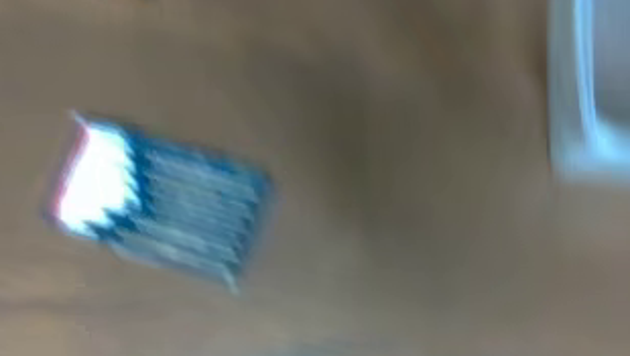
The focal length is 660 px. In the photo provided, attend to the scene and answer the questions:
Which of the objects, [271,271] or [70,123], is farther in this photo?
[70,123]

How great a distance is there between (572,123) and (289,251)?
18.6 centimetres

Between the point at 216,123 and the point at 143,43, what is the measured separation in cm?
7.7

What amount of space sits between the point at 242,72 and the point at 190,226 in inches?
4.29

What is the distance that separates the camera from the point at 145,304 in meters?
0.412

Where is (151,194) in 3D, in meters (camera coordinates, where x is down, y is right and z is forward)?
(0.010, -0.103, 0.426)

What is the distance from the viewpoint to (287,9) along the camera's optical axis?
0.458 meters

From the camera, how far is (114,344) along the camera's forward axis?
0.406 meters

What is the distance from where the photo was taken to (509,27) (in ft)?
1.474

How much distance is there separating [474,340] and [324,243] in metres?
0.110

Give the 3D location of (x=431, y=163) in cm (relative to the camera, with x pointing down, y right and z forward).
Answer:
(-0.9, 7.7, 42.7)

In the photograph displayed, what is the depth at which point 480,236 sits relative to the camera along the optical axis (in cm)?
41.4

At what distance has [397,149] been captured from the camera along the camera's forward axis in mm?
430

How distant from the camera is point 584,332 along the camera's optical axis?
0.398 m

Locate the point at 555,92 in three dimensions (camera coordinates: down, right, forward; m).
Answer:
(-0.055, 0.155, 0.414)

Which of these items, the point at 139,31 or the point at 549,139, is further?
the point at 139,31

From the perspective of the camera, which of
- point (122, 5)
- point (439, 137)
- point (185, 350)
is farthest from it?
point (122, 5)

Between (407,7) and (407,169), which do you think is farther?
(407,7)

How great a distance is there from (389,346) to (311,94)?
170 millimetres

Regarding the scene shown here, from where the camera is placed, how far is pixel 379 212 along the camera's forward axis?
421mm

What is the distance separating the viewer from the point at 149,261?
0.418m

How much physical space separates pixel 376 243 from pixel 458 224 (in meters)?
0.053

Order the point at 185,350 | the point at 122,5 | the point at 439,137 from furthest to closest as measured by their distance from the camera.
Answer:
the point at 122,5
the point at 439,137
the point at 185,350
